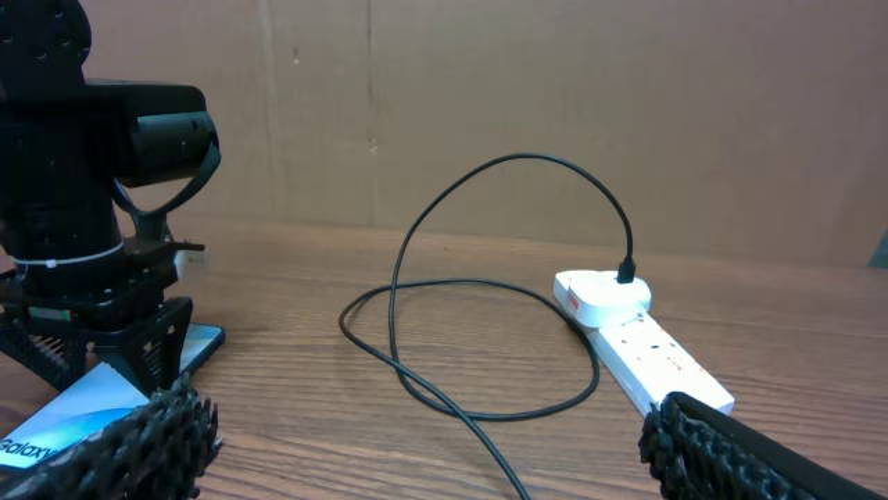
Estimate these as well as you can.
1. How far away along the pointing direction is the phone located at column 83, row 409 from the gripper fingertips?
16.5 centimetres
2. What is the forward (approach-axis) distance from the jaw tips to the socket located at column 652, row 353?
22.6 centimetres
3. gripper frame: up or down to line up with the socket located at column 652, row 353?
down
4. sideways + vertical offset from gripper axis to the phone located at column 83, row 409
left 25.1 centimetres, down 16.2 centimetres
